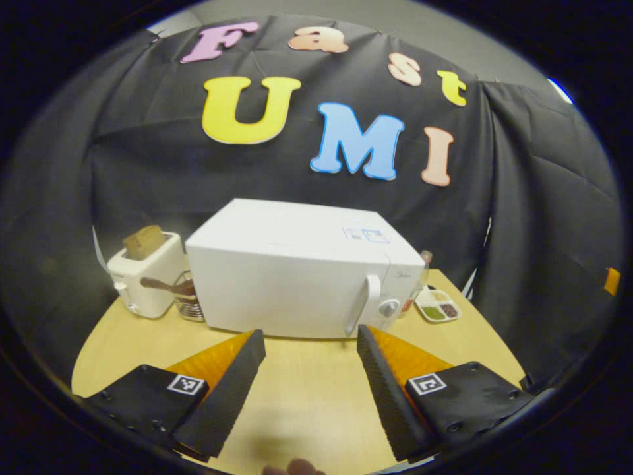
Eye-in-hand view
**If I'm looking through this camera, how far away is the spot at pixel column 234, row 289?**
14.3 in.

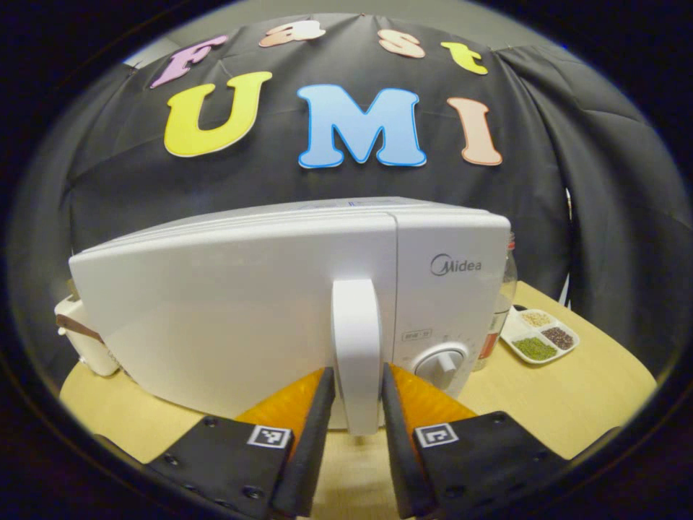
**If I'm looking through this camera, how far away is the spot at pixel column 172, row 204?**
20.2 in.

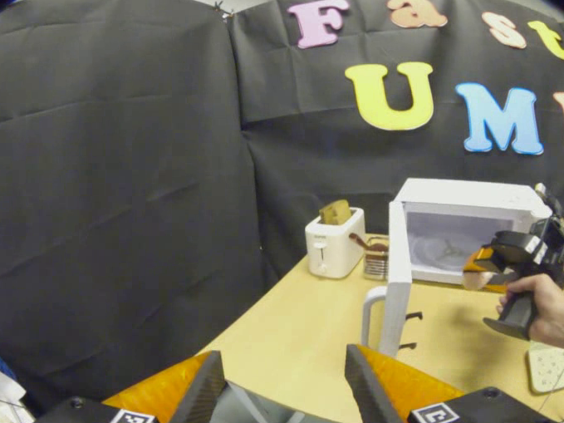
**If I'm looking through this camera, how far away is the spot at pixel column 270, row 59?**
42.0 in.

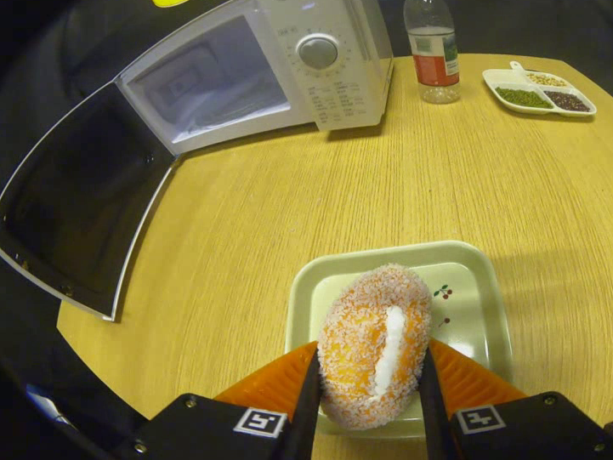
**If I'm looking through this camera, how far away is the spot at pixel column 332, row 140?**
12.9 in.

